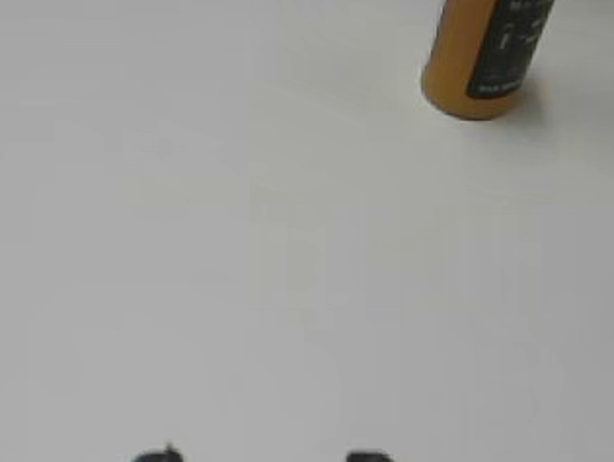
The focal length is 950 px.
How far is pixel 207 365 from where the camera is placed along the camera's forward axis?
380 millimetres

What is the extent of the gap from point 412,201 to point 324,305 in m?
0.076

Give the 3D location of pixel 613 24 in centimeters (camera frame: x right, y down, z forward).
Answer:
(17.0, -11.5, 55.6)

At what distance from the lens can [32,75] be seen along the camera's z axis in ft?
1.619

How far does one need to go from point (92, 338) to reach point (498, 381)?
0.165 m

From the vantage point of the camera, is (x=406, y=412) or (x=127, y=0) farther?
(x=127, y=0)

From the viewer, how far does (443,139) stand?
1.582ft

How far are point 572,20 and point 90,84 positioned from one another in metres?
0.271

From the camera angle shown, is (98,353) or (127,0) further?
(127,0)

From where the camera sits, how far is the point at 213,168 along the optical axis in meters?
0.457

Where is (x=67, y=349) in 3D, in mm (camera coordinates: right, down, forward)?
(-97, 48, 380)

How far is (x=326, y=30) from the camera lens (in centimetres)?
53.6

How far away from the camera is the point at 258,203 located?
443 mm

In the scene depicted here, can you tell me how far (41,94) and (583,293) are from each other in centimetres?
27.9

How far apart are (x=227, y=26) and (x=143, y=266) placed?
17.8 cm

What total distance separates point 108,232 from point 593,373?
21.4 centimetres

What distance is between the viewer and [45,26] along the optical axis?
0.520 meters

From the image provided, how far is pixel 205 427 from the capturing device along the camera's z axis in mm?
361

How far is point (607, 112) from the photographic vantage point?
1.655 feet

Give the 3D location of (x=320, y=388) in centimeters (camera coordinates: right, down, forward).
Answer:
(0.5, 6.3, 37.8)
